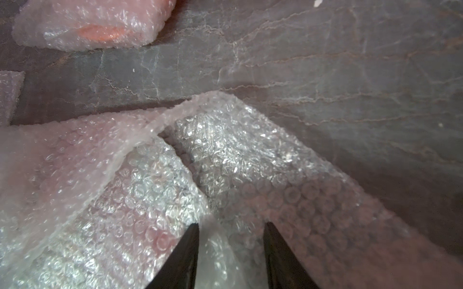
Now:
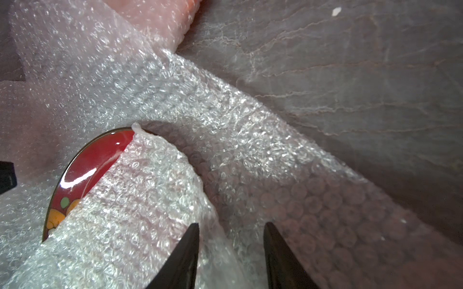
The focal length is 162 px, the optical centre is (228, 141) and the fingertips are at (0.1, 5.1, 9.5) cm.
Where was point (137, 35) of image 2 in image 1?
[112, 19]
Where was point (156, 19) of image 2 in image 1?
[133, 2]
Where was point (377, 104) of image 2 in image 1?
[355, 94]
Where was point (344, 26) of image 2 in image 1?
[325, 18]
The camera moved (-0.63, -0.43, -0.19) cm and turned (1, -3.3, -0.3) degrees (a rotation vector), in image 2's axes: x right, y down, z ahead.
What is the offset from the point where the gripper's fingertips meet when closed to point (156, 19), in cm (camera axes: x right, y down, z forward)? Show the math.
In image 1: (133, 2)
Lens distortion: small
With the camera's turn undone = (133, 2) rotated by (-1, 3.3, 0.3) degrees = (147, 11)
Disparity in x = 147 - 156 = -9 px, too small to triangulate
Estimated depth ≈ 12.9 cm
Right of the camera ≈ -5.8 cm
Down from the camera ≈ -9.1 cm
Offset = (right, down, depth) - fingertips = (-5.8, -9.1, 12.9) - (0.1, 5.1, 9.5) = (-5.9, -14.2, 3.4) cm
Would closing now pinch that exact spot? no
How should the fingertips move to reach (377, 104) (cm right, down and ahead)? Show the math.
In image 1: (355, 94)
Lens distortion: small
With the camera's turn undone = (355, 94) rotated by (-1, 3.3, 0.3) degrees = (370, 96)
Disparity in y = 96 - 104 = -8 px, too small to triangulate
Estimated depth ≈ 10.7 cm
Right of the camera ≈ 9.9 cm
Down from the camera ≈ -2.3 cm
Offset = (right, down, depth) - fingertips = (9.9, -2.3, 10.7) - (0.1, 5.1, 9.5) = (9.8, -7.4, 1.2) cm
Would closing now pinch that exact spot? no
